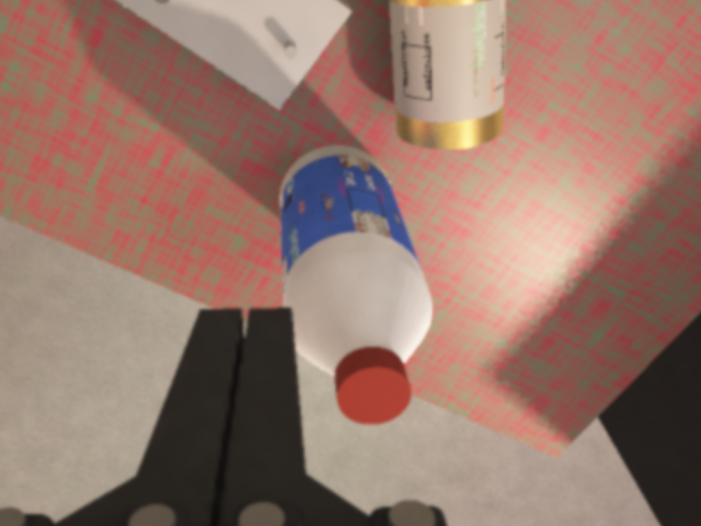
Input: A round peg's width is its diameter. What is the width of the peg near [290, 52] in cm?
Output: 0.6 cm
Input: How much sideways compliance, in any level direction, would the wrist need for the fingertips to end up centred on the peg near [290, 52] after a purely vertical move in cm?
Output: 2.0 cm
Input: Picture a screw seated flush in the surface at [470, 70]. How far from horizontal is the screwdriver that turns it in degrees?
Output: 80 degrees
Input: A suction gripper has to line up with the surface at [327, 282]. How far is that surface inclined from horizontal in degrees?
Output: 59 degrees
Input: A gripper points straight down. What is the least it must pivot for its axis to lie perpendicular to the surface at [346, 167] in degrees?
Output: 90 degrees
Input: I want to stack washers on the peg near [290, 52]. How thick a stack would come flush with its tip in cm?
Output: 1.3 cm
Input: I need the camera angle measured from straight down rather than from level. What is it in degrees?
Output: 33 degrees
